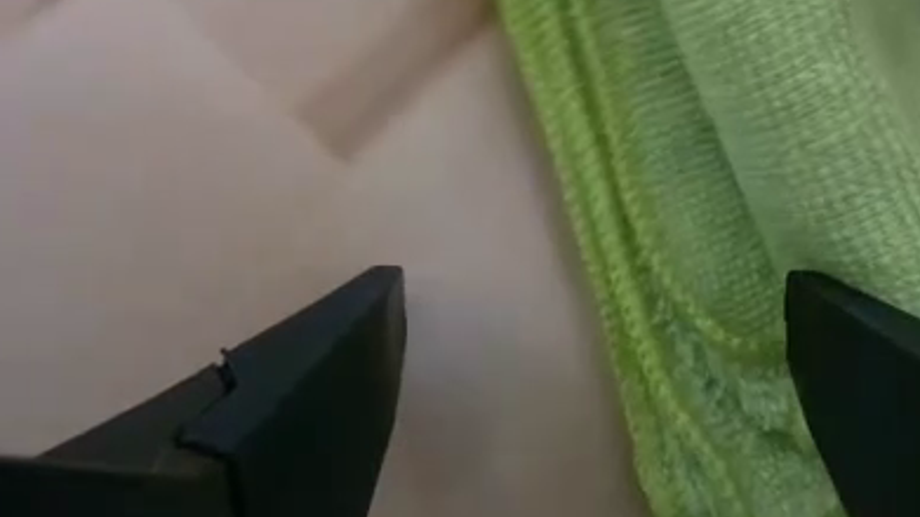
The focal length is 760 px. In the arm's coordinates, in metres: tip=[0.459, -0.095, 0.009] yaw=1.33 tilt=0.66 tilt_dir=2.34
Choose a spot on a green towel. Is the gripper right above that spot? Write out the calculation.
Green towel: at (784, 135)
Going straight down, the gripper lands at: (596, 302)
Offset right in the picture ≈ 0.017 m
Offset up in the picture ≈ 0.021 m
Picture right, in the arm's axes = (cos(yaw), sin(yaw)) = (cos(1.33), sin(1.33)) = (0.238, 0.971)
Picture up, in the arm's axes = (-sin(yaw), cos(yaw)) = (-0.971, 0.238)
Move = offset right × picture right + offset up × picture up = 0.017 × (0.238, 0.971) + 0.021 × (-0.971, 0.238) = (-0.016, 0.022) m
Target = tip + move = (0.459, -0.095) + (-0.016, 0.022) = (0.443, -0.073) m
Length of the move = √((-0.016)² + 0.022²) = 0.027 m
Lined up (within 0.02 m)? 0.027 ≥ 0.02, so no
